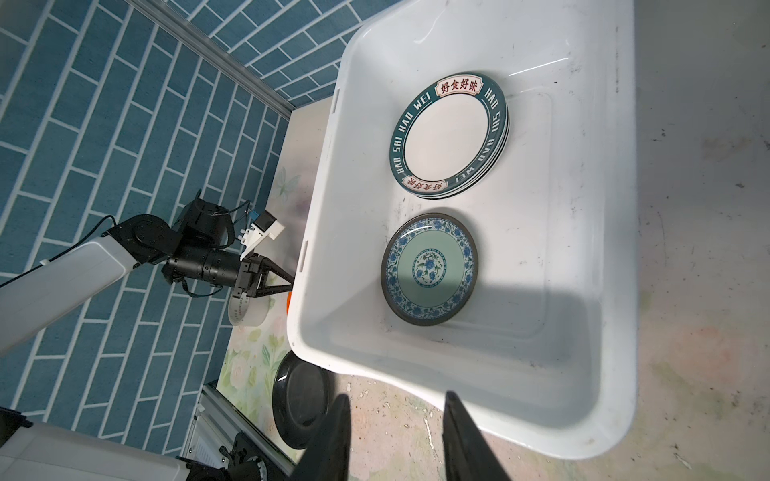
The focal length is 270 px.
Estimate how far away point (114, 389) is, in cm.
55.4
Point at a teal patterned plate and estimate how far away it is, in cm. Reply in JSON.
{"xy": [429, 273], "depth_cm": 39.2}
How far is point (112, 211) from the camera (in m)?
0.531
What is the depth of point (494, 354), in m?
0.324
